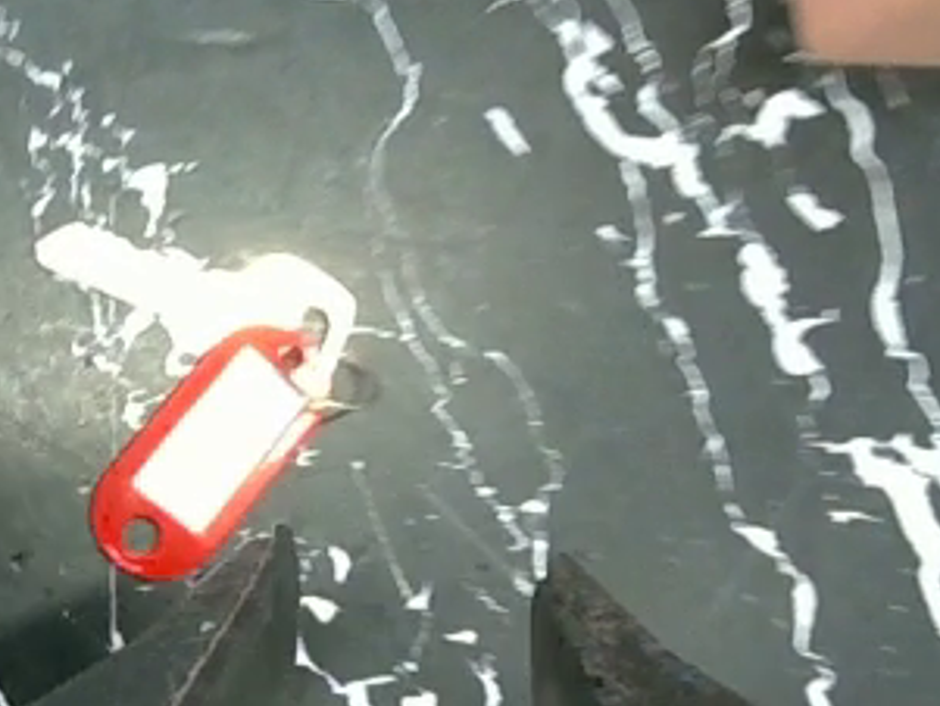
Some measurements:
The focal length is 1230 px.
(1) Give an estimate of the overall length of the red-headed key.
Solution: Approximately 0.049 meters.
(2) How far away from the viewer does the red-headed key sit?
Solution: Approximately 0.206 meters.
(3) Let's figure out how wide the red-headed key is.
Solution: Approximately 0.022 meters.
